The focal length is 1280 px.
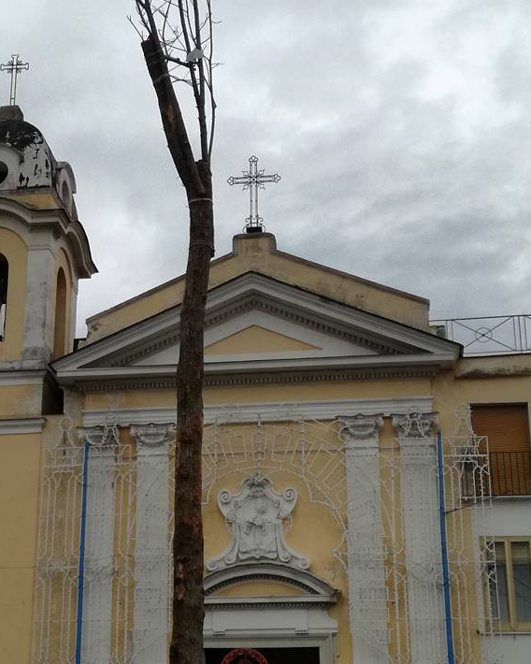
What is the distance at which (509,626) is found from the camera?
939 inches

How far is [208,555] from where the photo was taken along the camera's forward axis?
81.5 ft

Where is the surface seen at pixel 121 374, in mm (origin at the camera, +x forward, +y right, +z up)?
(25857, -2929, -863)

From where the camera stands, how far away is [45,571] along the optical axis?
24.9 meters

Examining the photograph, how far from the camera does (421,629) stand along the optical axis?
23583mm

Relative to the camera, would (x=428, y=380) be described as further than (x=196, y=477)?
Yes

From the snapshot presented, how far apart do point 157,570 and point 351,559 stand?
373 cm

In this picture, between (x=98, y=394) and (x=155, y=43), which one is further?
(x=98, y=394)

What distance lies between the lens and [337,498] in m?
24.8

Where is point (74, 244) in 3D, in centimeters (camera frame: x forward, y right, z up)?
(2874, -431, 197)

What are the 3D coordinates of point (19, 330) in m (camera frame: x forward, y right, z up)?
(26.79, -5.20, 0.03)

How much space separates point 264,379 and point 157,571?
4374 millimetres

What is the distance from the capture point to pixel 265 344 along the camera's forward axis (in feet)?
85.1

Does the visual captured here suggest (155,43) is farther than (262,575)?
No

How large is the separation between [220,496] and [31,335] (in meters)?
5.38

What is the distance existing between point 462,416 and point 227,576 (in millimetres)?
5502

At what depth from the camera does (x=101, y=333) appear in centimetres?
2707

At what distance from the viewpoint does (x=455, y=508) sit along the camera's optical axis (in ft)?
80.1

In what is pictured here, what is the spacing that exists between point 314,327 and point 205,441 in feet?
10.4

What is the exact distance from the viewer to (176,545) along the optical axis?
1255 centimetres

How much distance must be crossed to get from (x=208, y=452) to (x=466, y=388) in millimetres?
5239
